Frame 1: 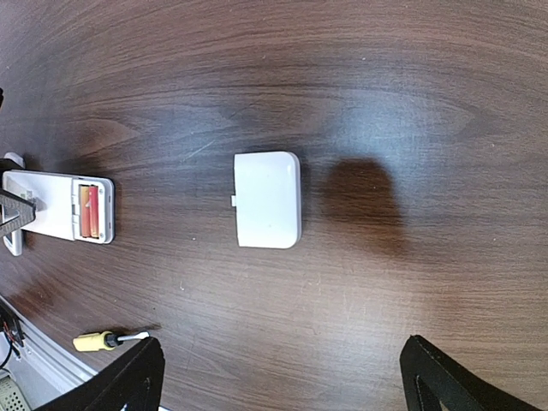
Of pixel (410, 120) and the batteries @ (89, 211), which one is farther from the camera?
The batteries @ (89, 211) is farther.
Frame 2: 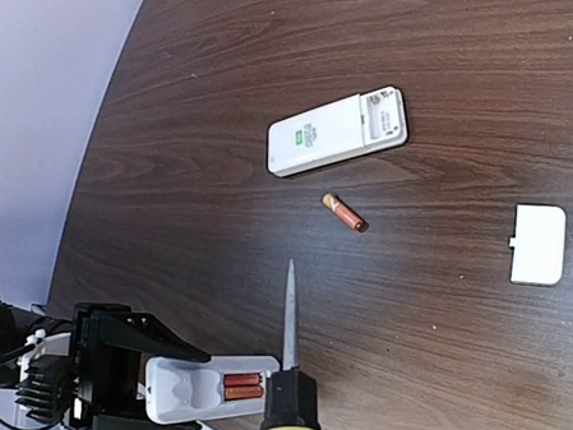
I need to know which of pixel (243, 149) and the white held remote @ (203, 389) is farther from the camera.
That would be pixel (243, 149).
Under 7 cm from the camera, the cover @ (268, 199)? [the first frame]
no
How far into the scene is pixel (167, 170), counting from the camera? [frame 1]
Around 19.3 cm.
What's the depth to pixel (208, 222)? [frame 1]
I'd estimate 18.7 cm.
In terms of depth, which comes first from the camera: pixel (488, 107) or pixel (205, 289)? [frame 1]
Pixel (488, 107) is nearer.
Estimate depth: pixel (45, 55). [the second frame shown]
69.4 cm.
